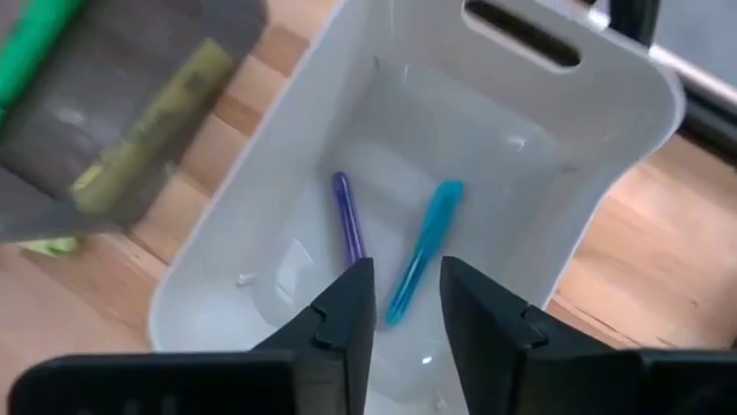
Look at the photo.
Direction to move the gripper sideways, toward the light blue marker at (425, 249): right.
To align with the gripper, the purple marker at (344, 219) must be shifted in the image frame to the right.
